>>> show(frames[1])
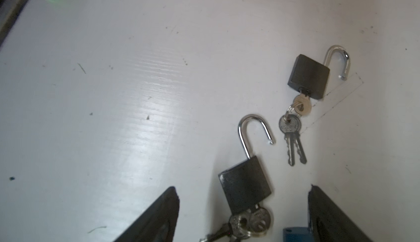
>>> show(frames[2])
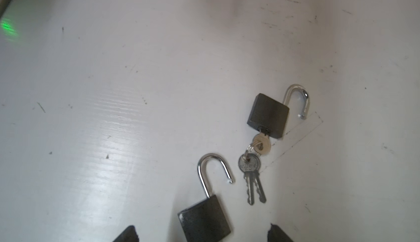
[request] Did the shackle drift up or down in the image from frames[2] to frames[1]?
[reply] up
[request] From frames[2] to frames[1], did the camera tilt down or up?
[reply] down
